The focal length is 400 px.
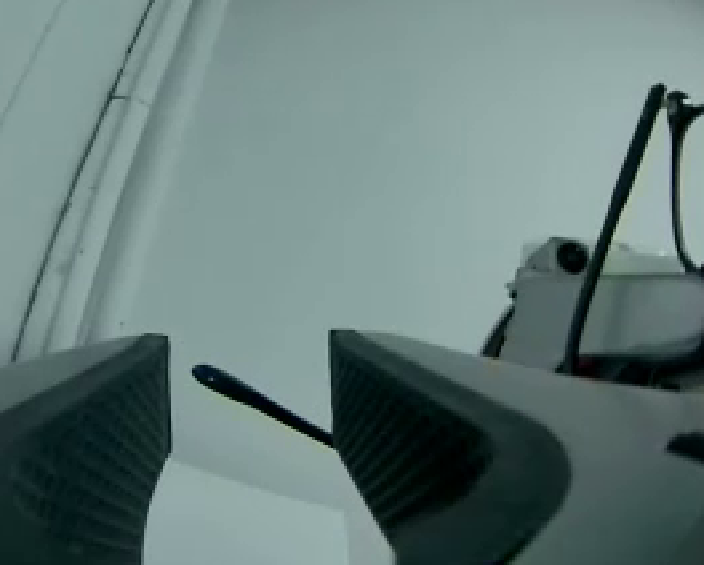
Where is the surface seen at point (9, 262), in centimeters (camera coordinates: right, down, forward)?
(-58.2, 0.7, 55.2)

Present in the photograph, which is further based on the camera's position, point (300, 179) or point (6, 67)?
point (300, 179)

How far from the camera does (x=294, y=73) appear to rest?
39.69 inches

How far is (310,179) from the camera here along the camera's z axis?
99.8cm

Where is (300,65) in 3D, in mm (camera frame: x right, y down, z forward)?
(-128, -604, 1012)

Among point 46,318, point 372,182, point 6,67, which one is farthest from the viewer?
point 372,182

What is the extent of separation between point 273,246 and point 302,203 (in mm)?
130

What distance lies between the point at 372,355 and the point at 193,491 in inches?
34.25

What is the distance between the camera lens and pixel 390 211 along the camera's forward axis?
3.346ft

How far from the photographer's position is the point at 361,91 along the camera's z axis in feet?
3.384

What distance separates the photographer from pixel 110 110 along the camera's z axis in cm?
70.6

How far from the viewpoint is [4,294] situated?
22.06 inches

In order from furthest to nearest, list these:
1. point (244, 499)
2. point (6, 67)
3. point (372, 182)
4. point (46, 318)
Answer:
point (372, 182) → point (244, 499) → point (46, 318) → point (6, 67)

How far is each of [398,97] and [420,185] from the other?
258 millimetres

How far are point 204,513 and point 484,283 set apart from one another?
2.599 feet

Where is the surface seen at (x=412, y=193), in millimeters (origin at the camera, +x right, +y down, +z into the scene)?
(157, -220, 1029)

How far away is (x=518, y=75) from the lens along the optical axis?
109.2 centimetres

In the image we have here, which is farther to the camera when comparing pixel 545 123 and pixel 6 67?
pixel 545 123

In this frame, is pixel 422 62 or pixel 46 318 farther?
pixel 422 62

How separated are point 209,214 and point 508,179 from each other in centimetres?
78.8

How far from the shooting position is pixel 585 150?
109.5cm

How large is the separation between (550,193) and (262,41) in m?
0.923

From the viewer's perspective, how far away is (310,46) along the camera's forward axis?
3.350ft
